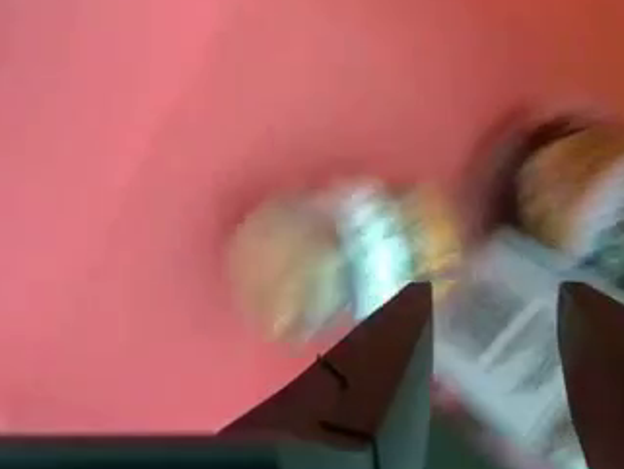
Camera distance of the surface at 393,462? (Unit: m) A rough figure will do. Approximately 0.07 m
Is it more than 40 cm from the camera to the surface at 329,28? No
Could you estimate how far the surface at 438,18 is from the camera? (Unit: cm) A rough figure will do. Approximately 18 cm
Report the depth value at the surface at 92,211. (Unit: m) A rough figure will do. Approximately 0.16 m
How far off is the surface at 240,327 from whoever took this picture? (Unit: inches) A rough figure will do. Approximately 8 in
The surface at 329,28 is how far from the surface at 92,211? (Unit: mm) Approximately 76 mm
